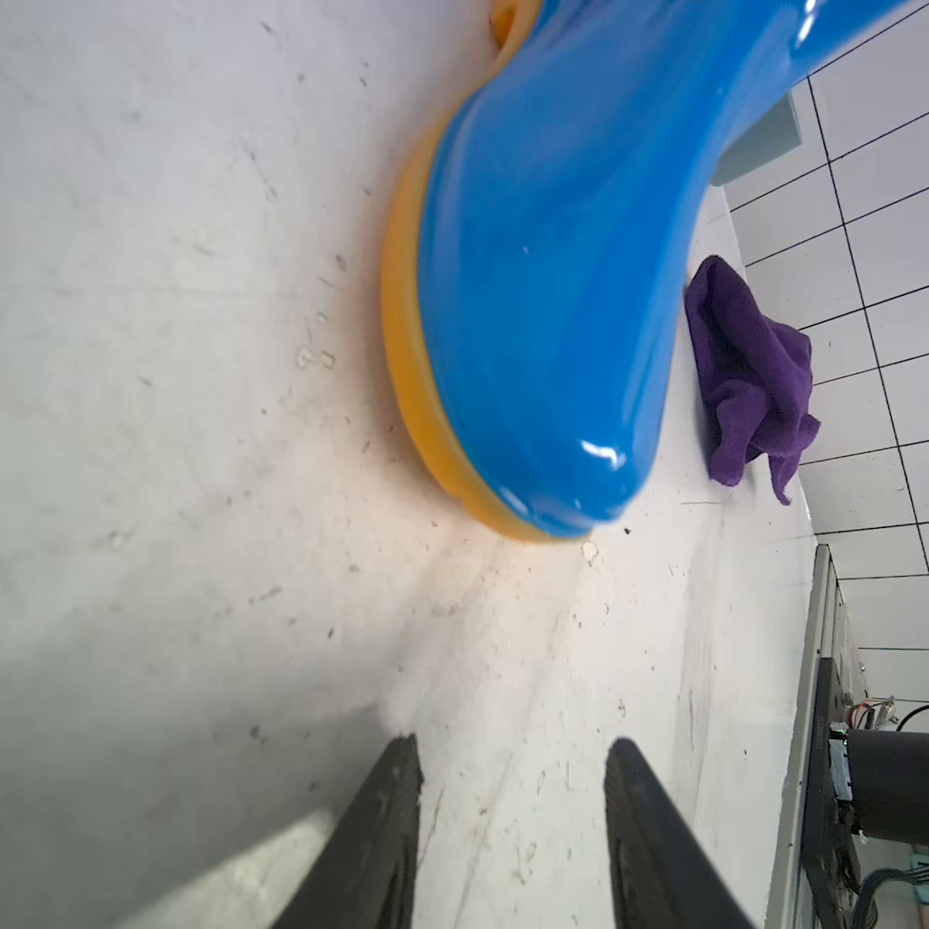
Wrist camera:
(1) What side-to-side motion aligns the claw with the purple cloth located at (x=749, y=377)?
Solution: It comes to 6.2 inches to the right.
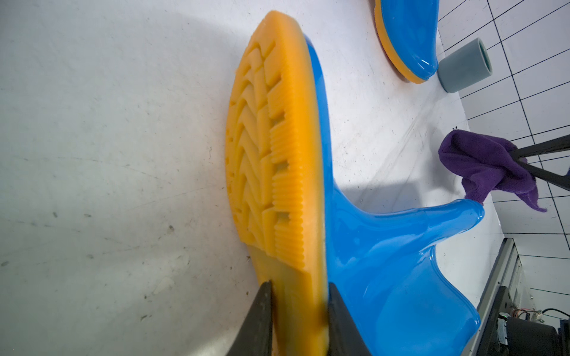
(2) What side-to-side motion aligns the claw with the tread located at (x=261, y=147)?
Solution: It comes to 0.4 inches to the left.
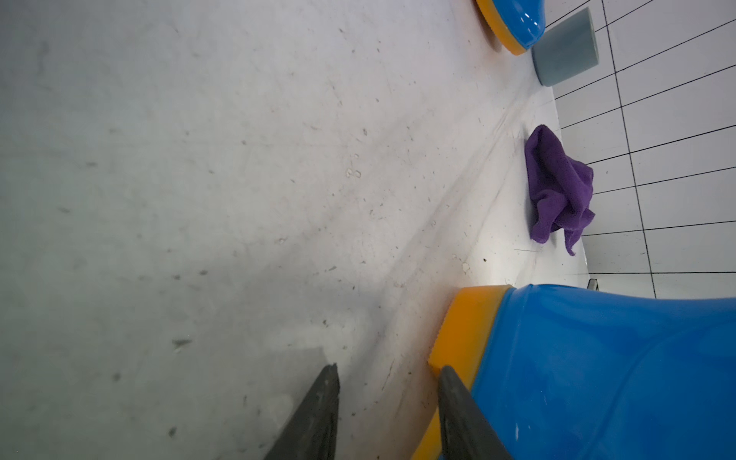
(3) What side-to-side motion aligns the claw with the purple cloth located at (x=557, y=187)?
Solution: It comes to 8.2 inches to the right.
